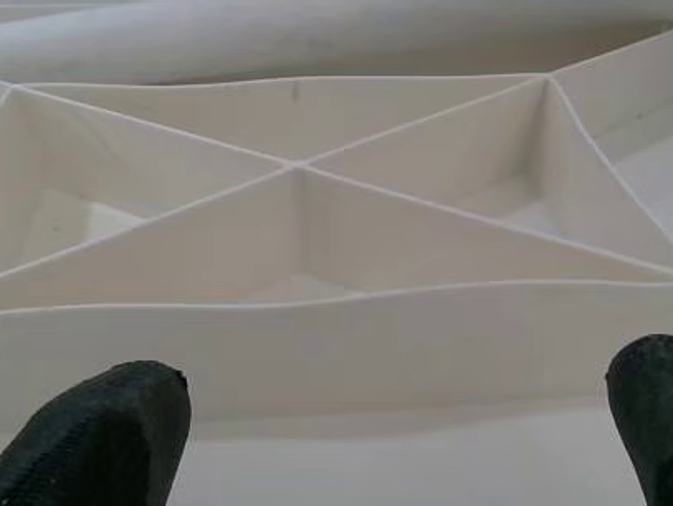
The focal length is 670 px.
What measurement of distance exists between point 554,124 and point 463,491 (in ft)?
0.426

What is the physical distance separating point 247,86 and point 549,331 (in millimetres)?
127

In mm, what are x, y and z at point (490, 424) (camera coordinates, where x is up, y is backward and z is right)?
(-38, -147, 34)

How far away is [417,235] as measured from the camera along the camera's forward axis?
0.169m

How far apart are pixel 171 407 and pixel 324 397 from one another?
60 millimetres

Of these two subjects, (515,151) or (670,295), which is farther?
(515,151)

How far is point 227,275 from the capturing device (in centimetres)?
17.5

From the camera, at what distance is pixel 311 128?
225 millimetres

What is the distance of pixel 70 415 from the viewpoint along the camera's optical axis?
73mm

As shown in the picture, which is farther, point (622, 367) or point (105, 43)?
point (105, 43)

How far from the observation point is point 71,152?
21.2 cm

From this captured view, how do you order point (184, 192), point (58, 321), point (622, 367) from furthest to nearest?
point (184, 192) > point (58, 321) > point (622, 367)

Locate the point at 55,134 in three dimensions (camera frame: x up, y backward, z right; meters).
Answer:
(0.036, -0.212, -0.086)

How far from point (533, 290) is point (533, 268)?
1.4 centimetres

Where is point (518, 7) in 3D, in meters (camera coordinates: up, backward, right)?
(0.088, -0.252, 0.066)

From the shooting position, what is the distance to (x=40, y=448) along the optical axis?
0.068m

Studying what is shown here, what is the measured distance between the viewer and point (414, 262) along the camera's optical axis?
171 millimetres

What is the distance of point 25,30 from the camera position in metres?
0.256

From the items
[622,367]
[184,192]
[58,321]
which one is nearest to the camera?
[622,367]

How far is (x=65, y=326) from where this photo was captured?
5.37 inches

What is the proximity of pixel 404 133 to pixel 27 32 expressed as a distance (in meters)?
0.151

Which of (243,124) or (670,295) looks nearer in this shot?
(670,295)

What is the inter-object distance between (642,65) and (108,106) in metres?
0.187
